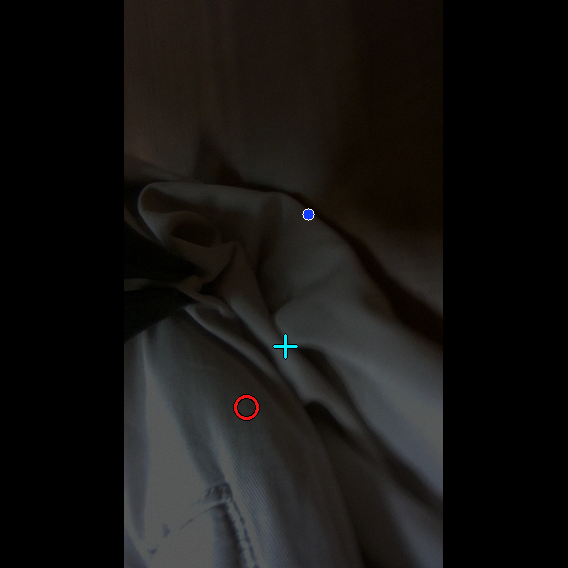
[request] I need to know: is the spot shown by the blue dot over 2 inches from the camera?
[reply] Yes.
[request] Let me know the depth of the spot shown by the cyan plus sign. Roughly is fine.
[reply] 4 inches.
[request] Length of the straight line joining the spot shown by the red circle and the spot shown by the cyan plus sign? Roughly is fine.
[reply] 1 inch.
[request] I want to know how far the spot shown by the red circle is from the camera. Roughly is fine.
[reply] 4 inches.
